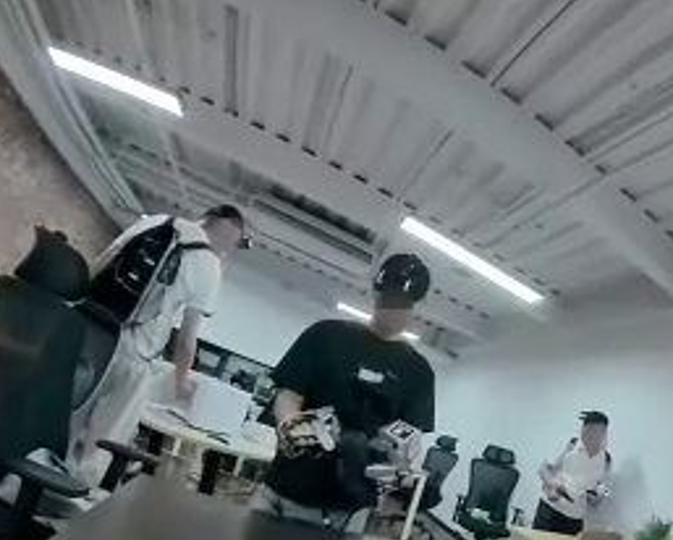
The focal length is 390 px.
Q1. Along the viewing direction, how far away is the point at x=276, y=252? Reply in plain English.
A1. That's 6.24 m.

Q2. Quick one: how much further out is the point at x=464, y=326 than the point at x=407, y=195? Reply in plain English.
A2. I'd say 1.41 m.

Q3. What's the distance from my viewpoint to the point at x=514, y=19? Reply in plain English.
A3. That's 1.76 m.

Q4. Find the depth of the point at x=436, y=305. Reply in plain English.
A4. It's 5.10 m away.

Q5. I need to know if the point at x=247, y=114 is closer than 2.9 m to the camera.
A5. no

